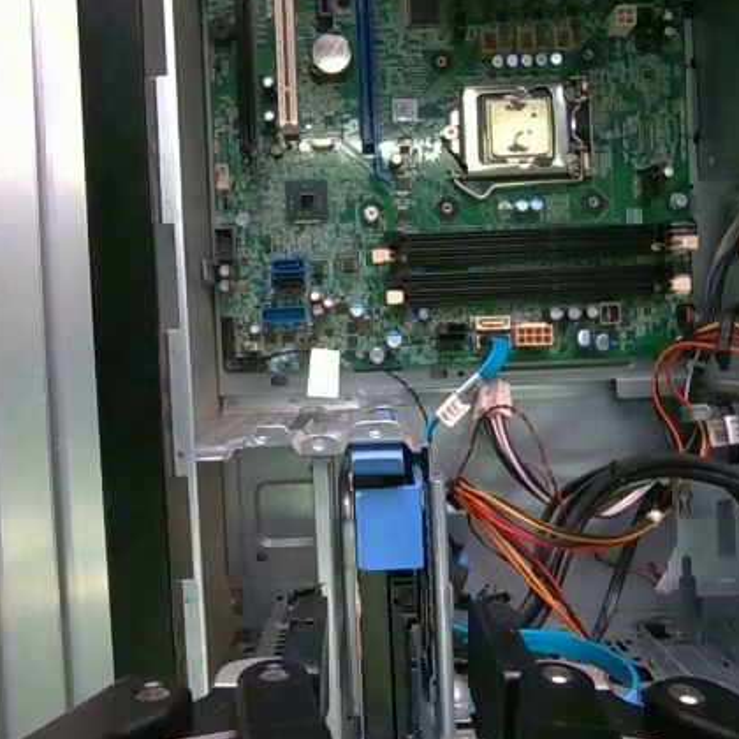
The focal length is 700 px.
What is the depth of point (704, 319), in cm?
35.4
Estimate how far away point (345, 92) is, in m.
0.357
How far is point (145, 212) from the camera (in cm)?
20.3
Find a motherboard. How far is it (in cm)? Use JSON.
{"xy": [451, 104], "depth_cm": 35.6}
